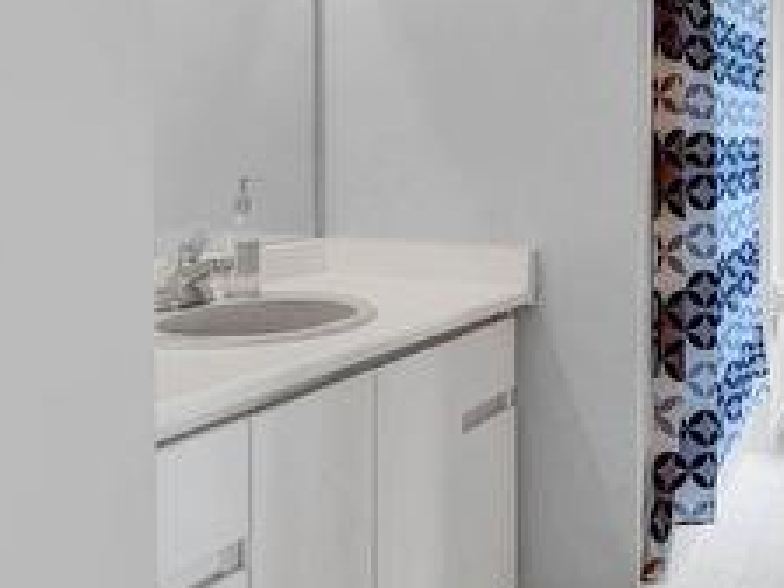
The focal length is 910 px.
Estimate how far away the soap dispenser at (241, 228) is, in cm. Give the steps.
Endpoints: (244, 174), (242, 295)
Real span ≈ 25.6 cm
Span in the image = √((244 - 242)² + (295 - 174)²) = 121 px
Depth = focal length · real span / span in the image = 910 · 25.6 / 121 = 192.5 cm
